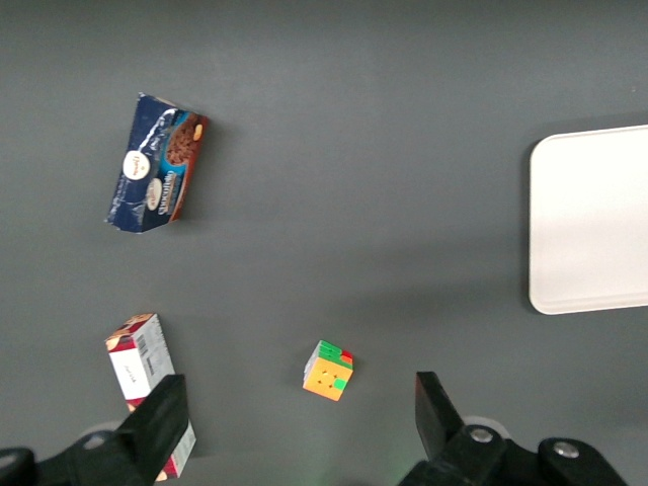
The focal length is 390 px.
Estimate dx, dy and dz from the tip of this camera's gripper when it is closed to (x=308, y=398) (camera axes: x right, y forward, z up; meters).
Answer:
(-0.018, 0.483, -0.195)

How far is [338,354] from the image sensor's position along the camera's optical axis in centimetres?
60.2

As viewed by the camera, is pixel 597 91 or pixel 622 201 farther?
pixel 622 201

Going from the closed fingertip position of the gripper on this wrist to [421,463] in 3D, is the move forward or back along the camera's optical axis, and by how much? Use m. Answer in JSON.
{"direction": "back", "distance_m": 0.079}

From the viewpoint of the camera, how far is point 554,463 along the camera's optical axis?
90 millimetres

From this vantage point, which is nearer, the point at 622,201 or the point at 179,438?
the point at 179,438

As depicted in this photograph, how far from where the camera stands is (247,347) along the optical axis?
62.5 cm

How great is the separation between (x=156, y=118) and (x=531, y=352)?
629mm

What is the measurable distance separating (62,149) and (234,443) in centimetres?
53.5

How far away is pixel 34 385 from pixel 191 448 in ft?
0.911

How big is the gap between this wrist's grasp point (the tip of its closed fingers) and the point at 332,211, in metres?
0.423

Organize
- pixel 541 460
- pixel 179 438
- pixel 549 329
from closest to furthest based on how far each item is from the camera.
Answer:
pixel 541 460
pixel 179 438
pixel 549 329

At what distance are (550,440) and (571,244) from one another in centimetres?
57.4

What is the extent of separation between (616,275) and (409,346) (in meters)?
0.329

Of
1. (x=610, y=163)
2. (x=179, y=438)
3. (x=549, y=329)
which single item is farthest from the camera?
(x=549, y=329)

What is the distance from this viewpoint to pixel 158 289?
1.979ft

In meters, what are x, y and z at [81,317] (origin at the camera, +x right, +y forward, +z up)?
(-0.388, 0.616, -0.109)

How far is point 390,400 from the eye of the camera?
64.5 cm

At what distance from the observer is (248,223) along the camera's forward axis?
1.894ft

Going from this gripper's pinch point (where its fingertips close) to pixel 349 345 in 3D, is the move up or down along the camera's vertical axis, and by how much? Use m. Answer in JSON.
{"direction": "down", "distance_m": 0.102}

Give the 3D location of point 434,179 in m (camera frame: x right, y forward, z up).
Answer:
(0.154, 0.561, 0.098)

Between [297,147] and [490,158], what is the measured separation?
0.897 ft

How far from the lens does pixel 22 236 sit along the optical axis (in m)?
0.586

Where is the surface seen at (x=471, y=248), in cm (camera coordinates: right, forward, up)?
(21.5, 58.4, 0.0)

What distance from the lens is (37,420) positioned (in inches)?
26.04

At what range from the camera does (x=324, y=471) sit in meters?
0.680

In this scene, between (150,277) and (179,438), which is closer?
(179,438)
